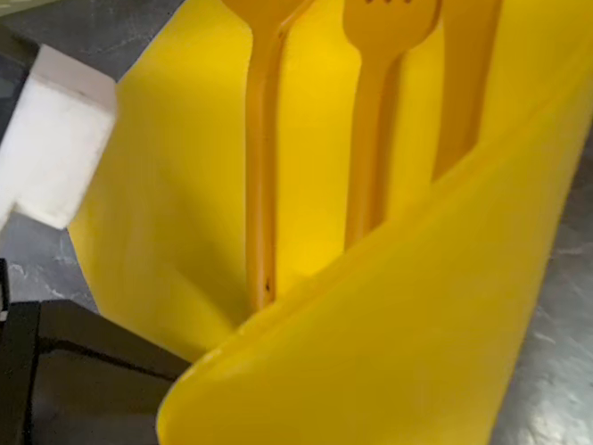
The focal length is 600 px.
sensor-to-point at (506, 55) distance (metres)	0.14
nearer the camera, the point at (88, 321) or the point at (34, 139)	point at (34, 139)
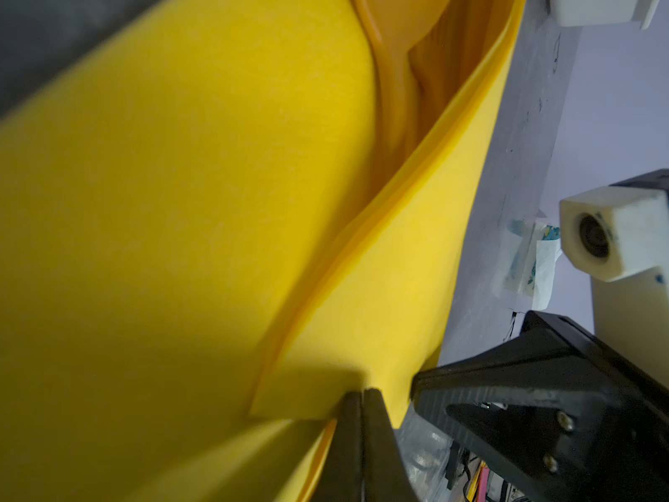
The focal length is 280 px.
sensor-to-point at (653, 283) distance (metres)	0.10
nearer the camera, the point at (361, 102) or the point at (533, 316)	point at (361, 102)
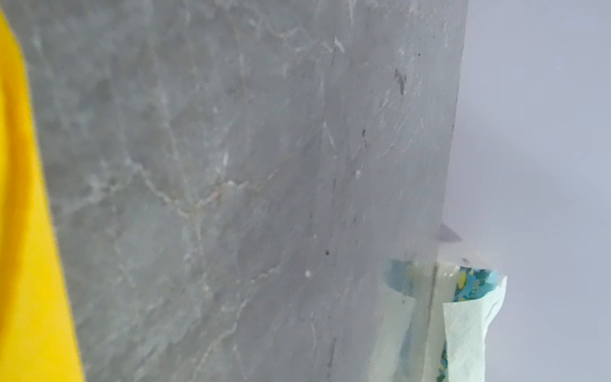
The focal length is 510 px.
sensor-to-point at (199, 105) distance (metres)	0.09
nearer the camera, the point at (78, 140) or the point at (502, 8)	point at (78, 140)
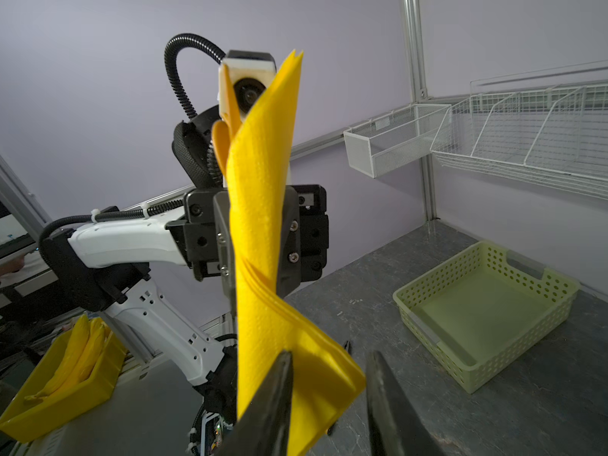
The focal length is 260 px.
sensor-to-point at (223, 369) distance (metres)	0.49
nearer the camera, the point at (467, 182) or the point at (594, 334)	point at (594, 334)
